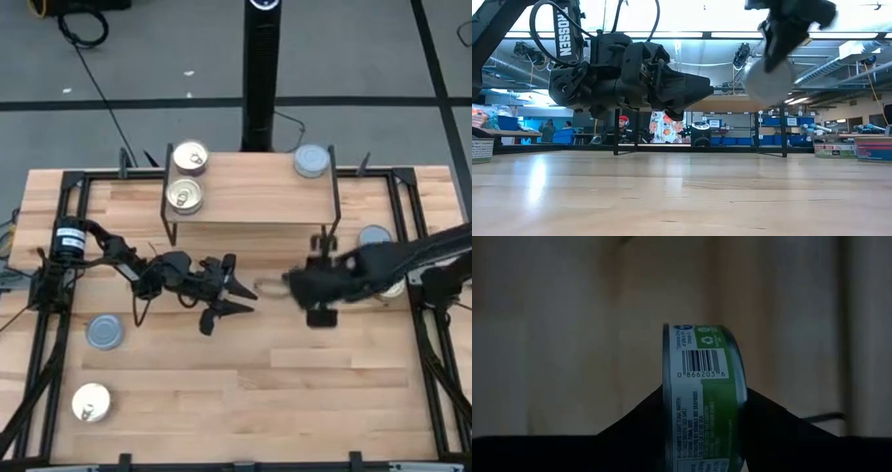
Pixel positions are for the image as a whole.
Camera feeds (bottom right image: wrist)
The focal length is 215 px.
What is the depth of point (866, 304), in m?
0.401
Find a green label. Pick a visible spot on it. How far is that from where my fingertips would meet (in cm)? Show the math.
Where the fingertips would meet: pixel (703, 391), depth: about 10.9 cm
Green label: pixel (720, 413), depth: about 7.7 cm
Forward = object depth - fingertip depth = 7.7 - 10.9 = -3.2 cm
Right of the fingertips: about 0.3 cm
Down from the fingertips: about 0.3 cm
Distance = sqrt(forward^2 + right^2 + down^2) = sqrt((-3.2)^2 + 0.3^2 + 0.3^2) = 3.2 cm
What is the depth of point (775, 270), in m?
0.327
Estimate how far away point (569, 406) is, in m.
0.224
